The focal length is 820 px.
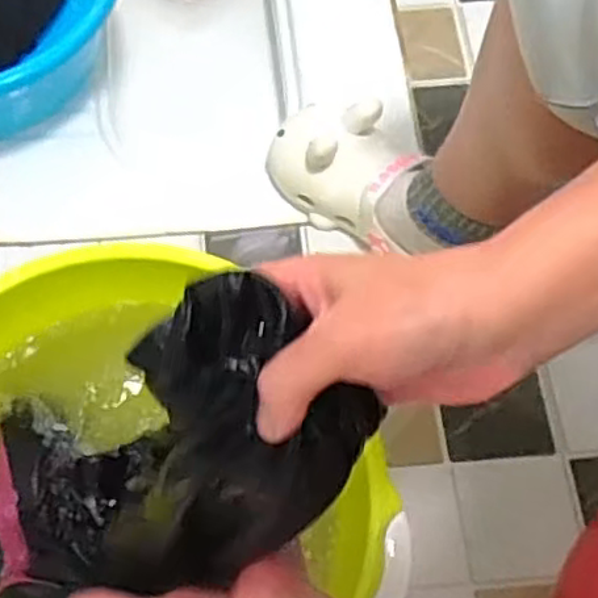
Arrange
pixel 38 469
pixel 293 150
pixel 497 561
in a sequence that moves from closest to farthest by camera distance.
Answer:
pixel 38 469 < pixel 497 561 < pixel 293 150

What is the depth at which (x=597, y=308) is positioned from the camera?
31.0 centimetres

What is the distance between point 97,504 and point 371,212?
0.349 meters

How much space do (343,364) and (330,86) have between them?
604 mm

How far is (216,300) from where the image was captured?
1.056 feet

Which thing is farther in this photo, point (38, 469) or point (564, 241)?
point (38, 469)

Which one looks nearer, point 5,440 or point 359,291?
point 359,291

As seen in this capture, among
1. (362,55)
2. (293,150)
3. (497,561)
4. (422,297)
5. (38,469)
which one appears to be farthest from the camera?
(362,55)

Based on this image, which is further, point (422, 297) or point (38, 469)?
point (38, 469)

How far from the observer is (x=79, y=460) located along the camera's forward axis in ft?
1.979

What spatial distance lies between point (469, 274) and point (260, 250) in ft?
1.676

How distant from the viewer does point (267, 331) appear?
0.318 meters

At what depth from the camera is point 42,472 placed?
59.9cm

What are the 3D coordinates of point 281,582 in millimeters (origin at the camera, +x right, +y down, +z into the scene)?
(-9, 136, 396)

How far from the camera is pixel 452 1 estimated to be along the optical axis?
928mm

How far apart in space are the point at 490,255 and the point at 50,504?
1.364 feet

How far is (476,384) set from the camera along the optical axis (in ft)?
1.078

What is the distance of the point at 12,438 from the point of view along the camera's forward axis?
60.5cm

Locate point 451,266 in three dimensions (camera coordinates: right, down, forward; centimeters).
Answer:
(5.6, -1.2, 30.7)

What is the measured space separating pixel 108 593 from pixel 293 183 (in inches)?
17.91

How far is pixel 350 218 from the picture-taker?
30.63 inches

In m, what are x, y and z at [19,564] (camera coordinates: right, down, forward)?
(-0.200, 0.190, 0.573)

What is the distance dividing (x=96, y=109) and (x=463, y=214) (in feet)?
1.353
